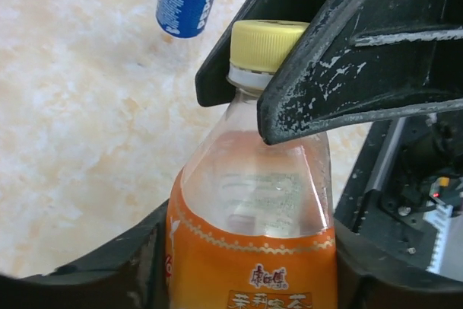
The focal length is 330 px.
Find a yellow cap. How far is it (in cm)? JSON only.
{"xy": [262, 38], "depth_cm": 9.1}
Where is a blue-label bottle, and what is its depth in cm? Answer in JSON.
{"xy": [184, 4], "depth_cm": 31.3}
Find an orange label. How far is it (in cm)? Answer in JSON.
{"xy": [252, 284], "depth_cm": 8.7}
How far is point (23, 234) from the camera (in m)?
0.30
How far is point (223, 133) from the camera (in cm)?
10.0
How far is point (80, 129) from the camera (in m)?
0.35
